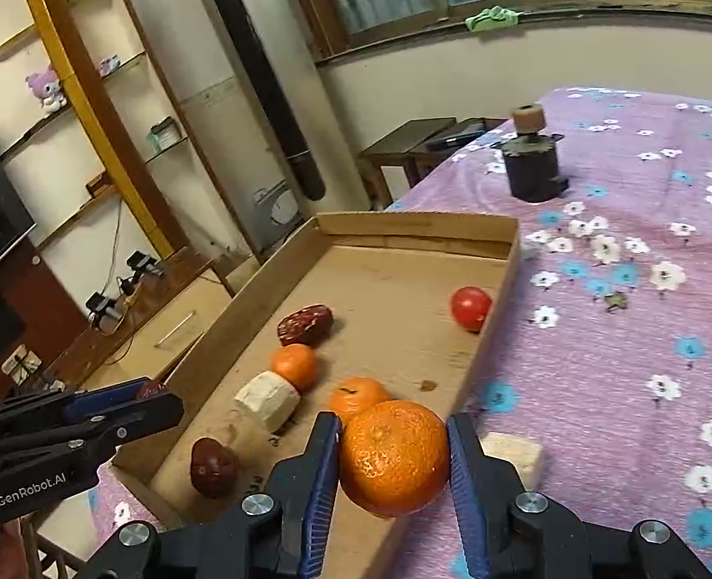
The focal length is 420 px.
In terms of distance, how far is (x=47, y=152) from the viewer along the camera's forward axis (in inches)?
57.49

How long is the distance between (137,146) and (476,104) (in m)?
1.514

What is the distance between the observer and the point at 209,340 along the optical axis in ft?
1.067

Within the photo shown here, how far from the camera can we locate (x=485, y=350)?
248mm

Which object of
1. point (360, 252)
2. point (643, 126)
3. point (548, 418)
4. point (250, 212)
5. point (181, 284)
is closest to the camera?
point (548, 418)

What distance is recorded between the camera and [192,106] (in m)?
1.805

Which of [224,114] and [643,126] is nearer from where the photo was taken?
[643,126]

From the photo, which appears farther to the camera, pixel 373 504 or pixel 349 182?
pixel 349 182

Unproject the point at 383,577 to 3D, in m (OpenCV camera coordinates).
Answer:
(0.011, 0.142, 0.172)

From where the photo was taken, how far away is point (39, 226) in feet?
4.991

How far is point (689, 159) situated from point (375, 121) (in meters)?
1.762

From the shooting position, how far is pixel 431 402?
24.8 centimetres

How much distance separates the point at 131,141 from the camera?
1683mm

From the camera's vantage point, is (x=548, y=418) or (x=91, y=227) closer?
(x=548, y=418)

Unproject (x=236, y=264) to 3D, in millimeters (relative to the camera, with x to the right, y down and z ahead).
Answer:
(-617, -134, 2112)

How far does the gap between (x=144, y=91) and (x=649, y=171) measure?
2034 mm

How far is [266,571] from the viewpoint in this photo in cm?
6.3

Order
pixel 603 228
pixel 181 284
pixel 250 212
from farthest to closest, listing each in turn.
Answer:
pixel 250 212
pixel 181 284
pixel 603 228

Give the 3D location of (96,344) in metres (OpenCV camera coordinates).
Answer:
(-1.156, 0.219, 1.594)

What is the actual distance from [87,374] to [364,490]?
1761 mm

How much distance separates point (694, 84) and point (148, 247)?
2320mm

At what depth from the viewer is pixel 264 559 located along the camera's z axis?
0.065 m

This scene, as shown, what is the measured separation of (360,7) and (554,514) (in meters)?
2.300
